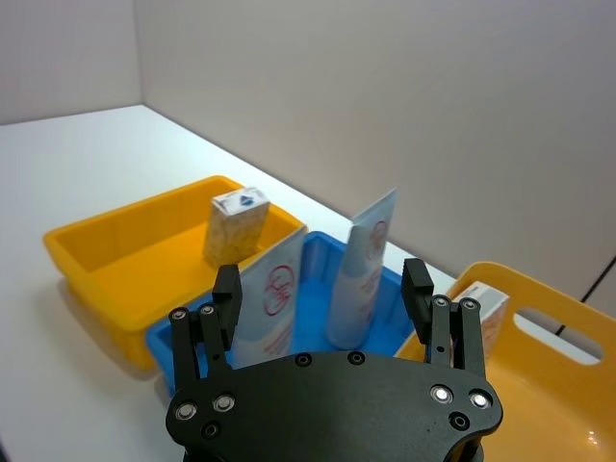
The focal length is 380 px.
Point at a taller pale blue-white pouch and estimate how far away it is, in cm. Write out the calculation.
Position in the image: (360, 255)
Edges: (340, 264), (380, 272)
Size in pixels = √((380 − 340)² + (272 − 264)²) = 41 px
Real size ≈ 3.7 cm
Distance from the camera = focal length × real size / size in pixels = 380 × 3.7 / 41 = 34.3 cm
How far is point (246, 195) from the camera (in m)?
0.426
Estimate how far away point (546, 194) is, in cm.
39.1
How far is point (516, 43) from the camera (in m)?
0.358
